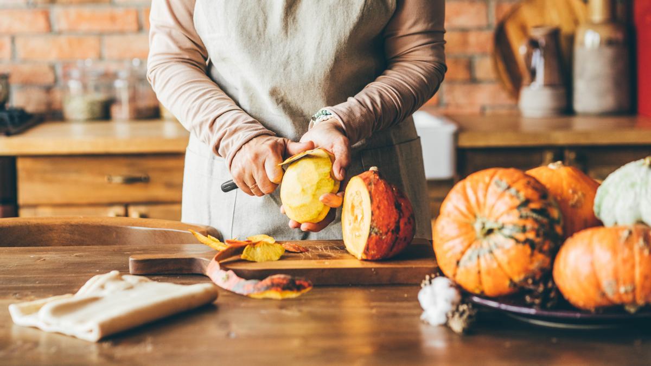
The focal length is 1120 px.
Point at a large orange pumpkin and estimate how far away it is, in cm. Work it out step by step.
Position in the image: (497, 232)
Edge pixels: (450, 278), (543, 186)
Span in pixels = √((543 - 450)² + (278 - 186)²) = 131 px
True span ≈ 16.8 cm
Distance = focal length · true span / span in pixels = 1120 · 16.8 / 131 = 143.6 cm
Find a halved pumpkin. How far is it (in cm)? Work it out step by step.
Position in the image: (375, 217)
Edge pixels: (365, 171), (384, 258)
Span in pixels = √((384 - 365)² + (258 - 171)²) = 89 px
True span ≈ 12.9 cm
Distance = focal length · true span / span in pixels = 1120 · 12.9 / 89 = 162.3 cm
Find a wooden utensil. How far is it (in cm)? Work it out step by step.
Position in the image: (303, 265)
Edge pixels: (129, 265), (436, 265)
Span in pixels = 436 - 129 = 307 px
True span ≈ 44.7 cm
Distance = focal length · true span / span in pixels = 1120 · 44.7 / 307 = 163.1 cm
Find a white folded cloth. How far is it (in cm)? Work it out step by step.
Position in the image: (110, 306)
Edge pixels: (13, 320), (216, 290)
Span in pixels = √((216 - 13)² + (320 - 290)²) = 205 px
True span ≈ 26.5 cm
Distance = focal length · true span / span in pixels = 1120 · 26.5 / 205 = 144.8 cm
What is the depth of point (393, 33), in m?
2.088
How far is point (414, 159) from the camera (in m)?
2.211
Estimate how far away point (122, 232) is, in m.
1.963
